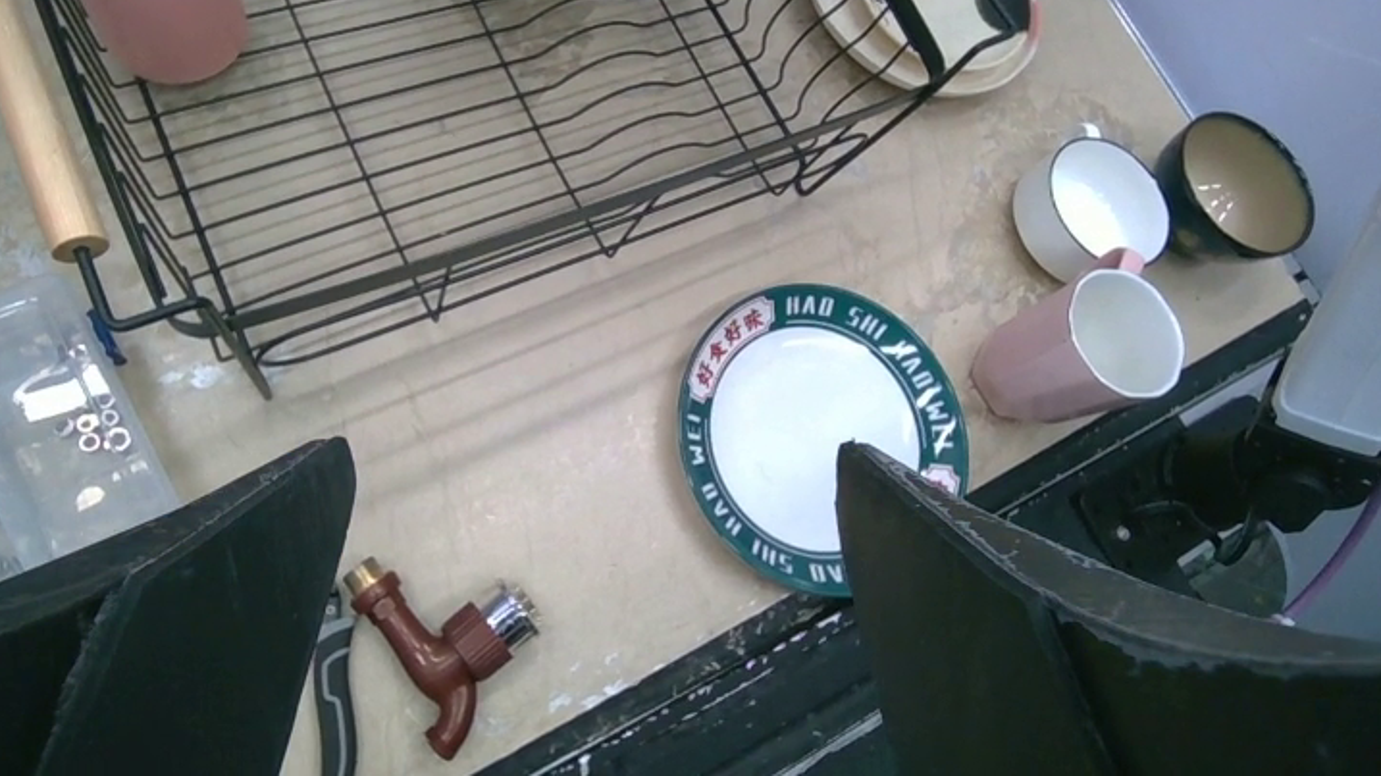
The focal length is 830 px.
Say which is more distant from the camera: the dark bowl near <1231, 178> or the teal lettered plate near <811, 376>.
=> The dark bowl is deeper.
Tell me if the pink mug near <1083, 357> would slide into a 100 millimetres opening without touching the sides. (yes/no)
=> Yes.
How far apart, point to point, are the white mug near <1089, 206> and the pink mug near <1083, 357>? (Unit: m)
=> Around 0.184 metres, point to point.
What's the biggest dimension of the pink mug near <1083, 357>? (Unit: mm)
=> Probably 122 millimetres.
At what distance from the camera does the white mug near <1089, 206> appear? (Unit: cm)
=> The white mug near <1089, 206> sits about 61.4 centimetres away.
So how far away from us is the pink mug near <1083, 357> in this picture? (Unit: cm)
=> Depth: 48.3 centimetres.
